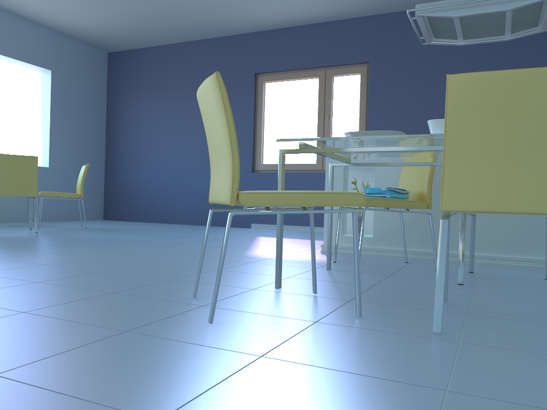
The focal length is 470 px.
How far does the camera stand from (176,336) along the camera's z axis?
1190 mm

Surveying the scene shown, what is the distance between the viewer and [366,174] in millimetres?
3527

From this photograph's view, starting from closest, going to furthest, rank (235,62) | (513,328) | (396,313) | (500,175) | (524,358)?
(524,358) < (500,175) < (513,328) < (396,313) < (235,62)

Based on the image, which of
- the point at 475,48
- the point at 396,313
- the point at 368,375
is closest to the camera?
the point at 368,375

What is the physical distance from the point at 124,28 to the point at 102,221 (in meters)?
2.64

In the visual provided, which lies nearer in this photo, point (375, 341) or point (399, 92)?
point (375, 341)

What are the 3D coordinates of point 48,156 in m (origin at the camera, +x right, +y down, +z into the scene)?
(-2.95, -0.63, 6.20)

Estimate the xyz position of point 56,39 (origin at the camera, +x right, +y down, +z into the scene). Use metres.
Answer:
(-2.86, -2.18, 6.25)

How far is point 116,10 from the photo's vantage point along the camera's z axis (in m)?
5.47

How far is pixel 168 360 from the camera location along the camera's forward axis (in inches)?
39.8

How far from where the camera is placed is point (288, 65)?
19.1 feet

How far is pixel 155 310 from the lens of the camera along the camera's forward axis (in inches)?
57.3

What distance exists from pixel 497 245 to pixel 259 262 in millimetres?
1427

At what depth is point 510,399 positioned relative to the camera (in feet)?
2.81

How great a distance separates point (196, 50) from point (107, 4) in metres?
1.38

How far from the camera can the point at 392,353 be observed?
1.10 meters

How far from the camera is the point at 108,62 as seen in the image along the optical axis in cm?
706

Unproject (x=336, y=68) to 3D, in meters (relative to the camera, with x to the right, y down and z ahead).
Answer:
(0.75, -1.62, 5.62)

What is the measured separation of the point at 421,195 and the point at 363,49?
3.34 meters

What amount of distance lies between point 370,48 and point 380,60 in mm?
185

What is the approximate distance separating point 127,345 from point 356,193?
29.7 inches

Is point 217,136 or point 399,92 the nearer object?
point 217,136

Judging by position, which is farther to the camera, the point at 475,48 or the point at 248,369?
the point at 475,48
